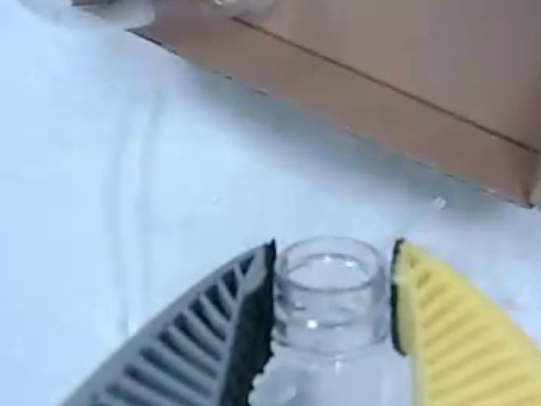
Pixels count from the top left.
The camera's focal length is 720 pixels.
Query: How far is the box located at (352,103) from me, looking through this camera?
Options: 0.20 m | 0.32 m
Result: 0.20 m
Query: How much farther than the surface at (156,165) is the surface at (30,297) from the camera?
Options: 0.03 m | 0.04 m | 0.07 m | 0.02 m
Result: 0.04 m
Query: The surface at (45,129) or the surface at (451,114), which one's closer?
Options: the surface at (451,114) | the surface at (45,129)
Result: the surface at (451,114)
